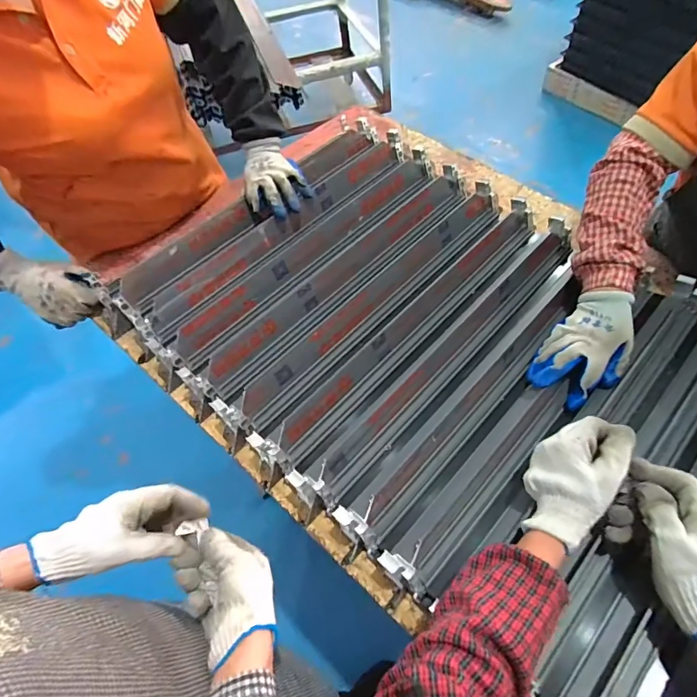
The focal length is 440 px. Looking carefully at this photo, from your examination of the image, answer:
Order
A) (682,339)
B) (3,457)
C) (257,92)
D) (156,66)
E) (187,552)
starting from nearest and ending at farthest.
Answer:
(187,552), (682,339), (156,66), (257,92), (3,457)

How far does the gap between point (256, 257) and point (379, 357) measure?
28.2 cm

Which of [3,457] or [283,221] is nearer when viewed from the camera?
[283,221]

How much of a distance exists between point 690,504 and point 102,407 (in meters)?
1.65

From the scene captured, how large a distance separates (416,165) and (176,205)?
0.43 metres

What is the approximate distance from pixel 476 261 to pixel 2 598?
649 millimetres

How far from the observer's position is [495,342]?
0.60m

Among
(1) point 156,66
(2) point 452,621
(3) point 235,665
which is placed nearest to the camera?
(2) point 452,621

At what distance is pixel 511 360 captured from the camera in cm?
57.7

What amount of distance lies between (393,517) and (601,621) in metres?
0.24

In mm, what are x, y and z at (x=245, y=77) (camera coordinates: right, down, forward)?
(-156, -431, 773)

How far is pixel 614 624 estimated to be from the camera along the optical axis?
0.40 metres

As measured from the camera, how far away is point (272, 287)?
27.66 inches

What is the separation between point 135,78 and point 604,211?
2.142 feet

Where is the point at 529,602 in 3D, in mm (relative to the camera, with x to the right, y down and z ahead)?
(157, 219, 348)

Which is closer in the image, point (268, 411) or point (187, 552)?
point (187, 552)

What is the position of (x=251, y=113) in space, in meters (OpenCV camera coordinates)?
(-0.153, -0.387, 0.796)

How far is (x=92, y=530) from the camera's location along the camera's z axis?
1.479 feet

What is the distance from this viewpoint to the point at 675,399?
52.2 cm

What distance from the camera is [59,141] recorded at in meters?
0.63

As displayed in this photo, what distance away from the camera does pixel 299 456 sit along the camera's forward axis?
0.56m

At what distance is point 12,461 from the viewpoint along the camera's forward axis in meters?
1.55

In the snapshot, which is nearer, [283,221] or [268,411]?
[268,411]
